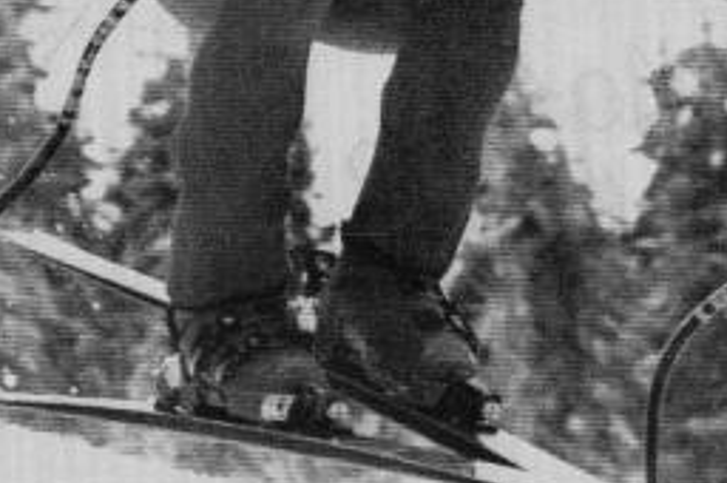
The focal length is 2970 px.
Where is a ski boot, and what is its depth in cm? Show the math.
Location: (401, 339)
Opposite edges: (333, 271), (492, 427)
Span in the image = sqrt((492 - 333)^2 + (427 - 271)^2) = 223 px
Real span: about 29.9 cm
Distance = focal length * real span / span in the image = 2970 * 29.9 / 223 = 398.2 cm
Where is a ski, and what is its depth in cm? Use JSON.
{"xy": [518, 478], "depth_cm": 402.5}
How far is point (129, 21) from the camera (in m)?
3.99
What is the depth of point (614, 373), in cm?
401.5
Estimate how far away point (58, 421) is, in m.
4.01
